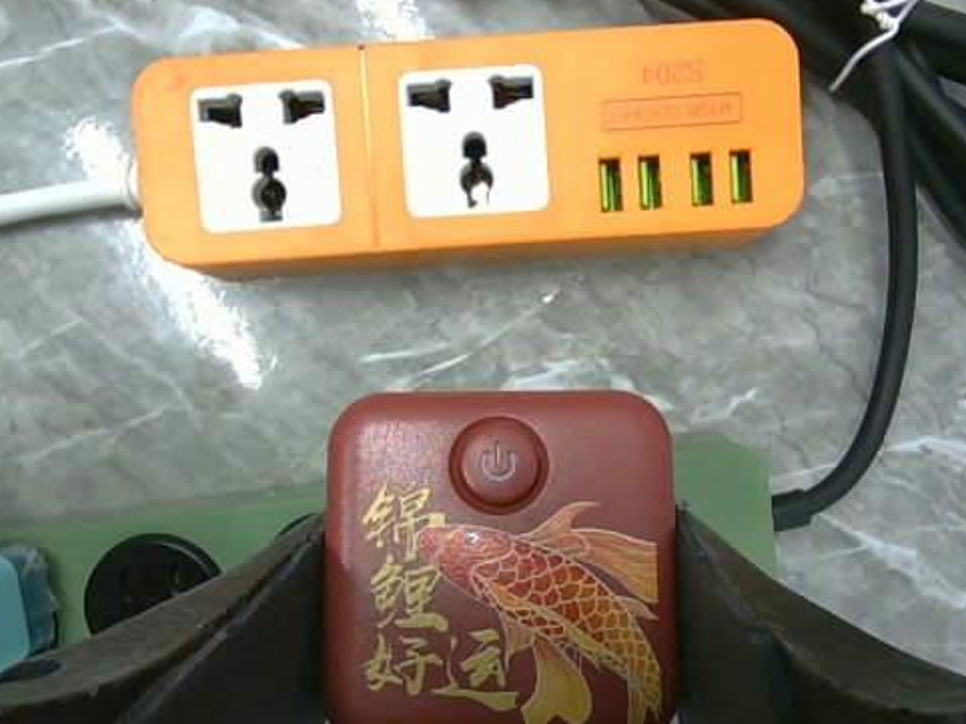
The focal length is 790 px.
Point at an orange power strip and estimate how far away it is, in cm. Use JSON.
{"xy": [610, 139], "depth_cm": 18.8}
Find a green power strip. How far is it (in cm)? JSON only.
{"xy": [722, 480], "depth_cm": 19.9}
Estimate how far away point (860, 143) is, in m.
0.22
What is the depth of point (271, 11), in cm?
21.4
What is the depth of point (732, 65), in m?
0.19
